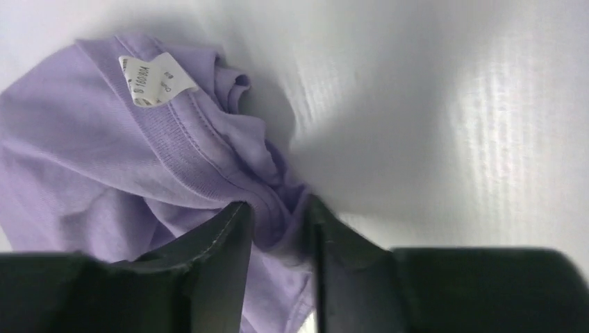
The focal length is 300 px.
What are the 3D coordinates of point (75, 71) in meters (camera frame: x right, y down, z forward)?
(-0.107, -0.047, 0.146)

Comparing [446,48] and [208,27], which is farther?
[208,27]

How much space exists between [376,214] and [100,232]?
5.58 inches

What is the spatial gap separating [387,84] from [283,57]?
0.151 feet

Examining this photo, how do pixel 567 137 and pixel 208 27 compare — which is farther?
pixel 208 27

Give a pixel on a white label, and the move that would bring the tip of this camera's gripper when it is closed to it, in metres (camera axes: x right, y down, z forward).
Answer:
(155, 79), offset (-0.052, -0.054, -0.024)

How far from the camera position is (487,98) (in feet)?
0.340

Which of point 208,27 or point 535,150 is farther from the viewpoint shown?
point 208,27

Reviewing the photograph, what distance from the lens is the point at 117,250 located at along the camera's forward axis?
0.503 ft

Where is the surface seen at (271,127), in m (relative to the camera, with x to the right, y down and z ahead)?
(-0.010, -0.018, 0.146)

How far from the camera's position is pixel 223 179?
133 millimetres

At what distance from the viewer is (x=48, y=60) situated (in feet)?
0.502

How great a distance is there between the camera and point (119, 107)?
14.0 cm

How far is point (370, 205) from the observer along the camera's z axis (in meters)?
0.140

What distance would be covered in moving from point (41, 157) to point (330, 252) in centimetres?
15.7

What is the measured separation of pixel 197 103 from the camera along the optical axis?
12.8 cm

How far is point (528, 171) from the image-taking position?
10.7 cm

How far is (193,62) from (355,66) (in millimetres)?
70
